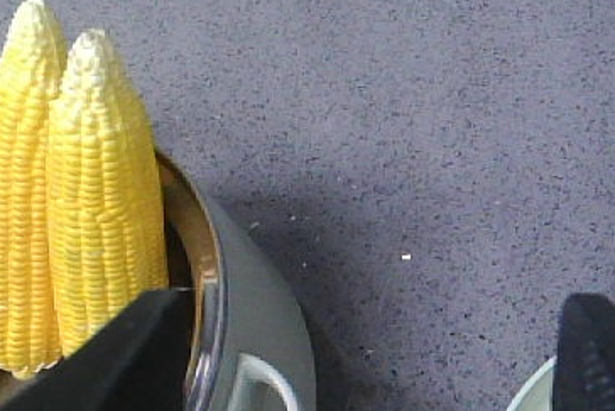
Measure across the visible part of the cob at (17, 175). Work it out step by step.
Actual size ~ 17.7 cm
Edges: (14, 374), (21, 5)
Size in the image = sqrt((21 - 14)**2 + (374 - 5)**2) = 369 px
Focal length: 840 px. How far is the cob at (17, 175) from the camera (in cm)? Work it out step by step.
Depth = focal length * actual size / size in the image = 840 * 17.7 / 369 = 40.3 cm
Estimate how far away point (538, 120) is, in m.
0.51
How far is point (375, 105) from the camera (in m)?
0.55
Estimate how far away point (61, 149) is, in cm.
32.4
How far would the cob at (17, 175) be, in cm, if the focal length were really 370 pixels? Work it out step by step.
Depth = focal length * actual size / size in the image = 370 * 17.7 / 369 = 17.7 cm
